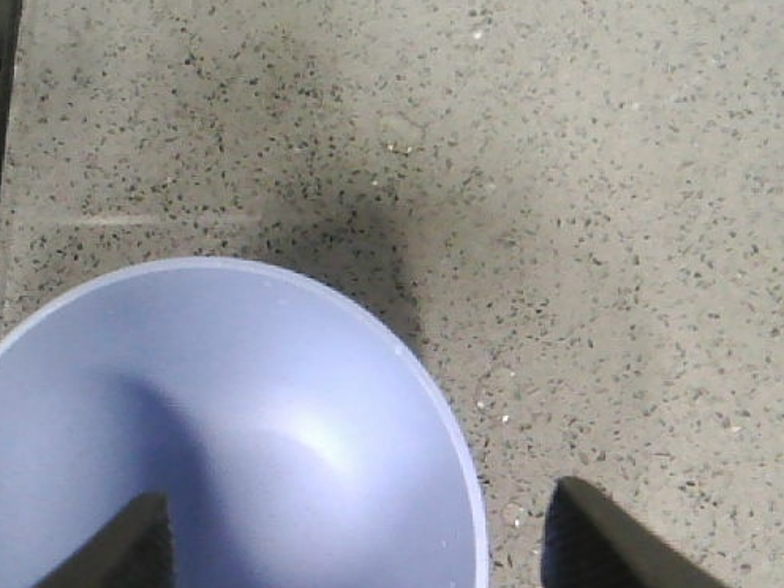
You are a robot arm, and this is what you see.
Query: I need to line up with the lighter blue bowl at [233, 388]. How far sideways?
Result: 0.042 metres to the left
Query: Compute the distance along the gripper's forward axis from the finger tips to the lighter blue bowl at [233, 388].
Result: 0.135 metres
